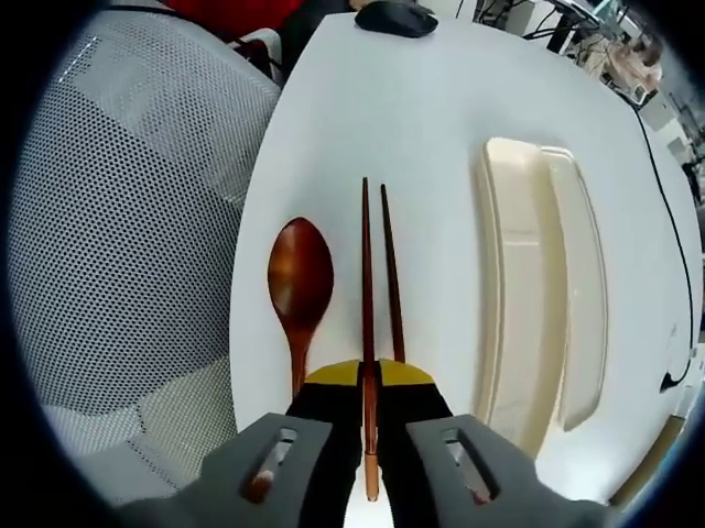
The 3D distance between the spot at [461, 91] and the brown wooden spoon at [300, 275] comes to 0.195 metres.
The cream cutlery case at [540, 297] lies at roughly 0.117 metres from the camera.
As the crow flies, the cream cutlery case at [540, 297] to the spot at [552, 245] is 0.036 metres.
The image puts the brown wooden spoon at [300, 275] at a depth of 0.124 metres.
The image puts the spot at [552, 245] at a depth of 0.119 metres.
From the viewpoint of this photo, the spot at [322, 171] is 0.148 metres away.
